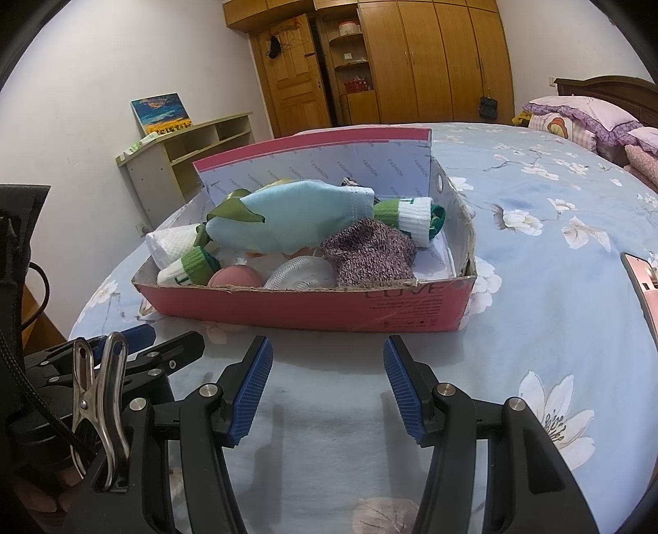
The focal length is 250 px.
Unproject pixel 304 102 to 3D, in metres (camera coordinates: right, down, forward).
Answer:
(-0.311, -2.158, 2.603)

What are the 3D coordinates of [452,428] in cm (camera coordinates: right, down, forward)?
(3.5, 4.4, 5.6)

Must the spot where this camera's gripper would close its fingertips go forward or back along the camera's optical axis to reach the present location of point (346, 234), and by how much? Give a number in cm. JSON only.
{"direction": "forward", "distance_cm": 3.1}

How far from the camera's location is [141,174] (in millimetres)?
1059

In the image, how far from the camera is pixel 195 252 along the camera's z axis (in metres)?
0.192

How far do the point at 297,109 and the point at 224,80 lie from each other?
1086mm

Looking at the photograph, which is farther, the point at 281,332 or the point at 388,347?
the point at 281,332

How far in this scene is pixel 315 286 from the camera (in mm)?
170

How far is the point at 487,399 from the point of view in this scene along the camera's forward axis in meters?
0.111

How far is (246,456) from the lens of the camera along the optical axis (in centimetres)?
11.4

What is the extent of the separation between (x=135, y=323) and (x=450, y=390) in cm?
28.2

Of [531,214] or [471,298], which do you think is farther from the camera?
[531,214]

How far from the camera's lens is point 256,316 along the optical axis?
171mm

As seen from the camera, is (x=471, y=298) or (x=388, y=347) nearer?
(x=388, y=347)

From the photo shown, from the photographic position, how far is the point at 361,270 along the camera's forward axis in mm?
145

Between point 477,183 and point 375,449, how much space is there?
14.69 inches

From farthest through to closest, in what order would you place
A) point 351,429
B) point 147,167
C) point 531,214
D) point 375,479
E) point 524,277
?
point 147,167
point 531,214
point 524,277
point 351,429
point 375,479

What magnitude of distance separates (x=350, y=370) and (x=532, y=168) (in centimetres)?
57.2

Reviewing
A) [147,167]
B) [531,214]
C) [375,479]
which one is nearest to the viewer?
[375,479]

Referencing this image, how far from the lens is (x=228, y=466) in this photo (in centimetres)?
10.9

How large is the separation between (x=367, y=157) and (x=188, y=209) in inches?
8.33

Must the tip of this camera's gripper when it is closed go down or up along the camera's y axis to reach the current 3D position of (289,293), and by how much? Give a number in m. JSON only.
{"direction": "up", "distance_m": 0.027}

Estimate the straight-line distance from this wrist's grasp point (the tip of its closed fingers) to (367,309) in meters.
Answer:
0.031

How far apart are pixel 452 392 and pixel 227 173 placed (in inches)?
11.99

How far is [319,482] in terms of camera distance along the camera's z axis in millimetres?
99

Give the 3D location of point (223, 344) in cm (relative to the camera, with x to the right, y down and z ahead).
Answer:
(-8.2, 5.2, 17.8)

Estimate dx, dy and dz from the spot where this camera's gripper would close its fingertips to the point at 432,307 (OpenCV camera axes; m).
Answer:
(0.058, -0.018, 0.008)
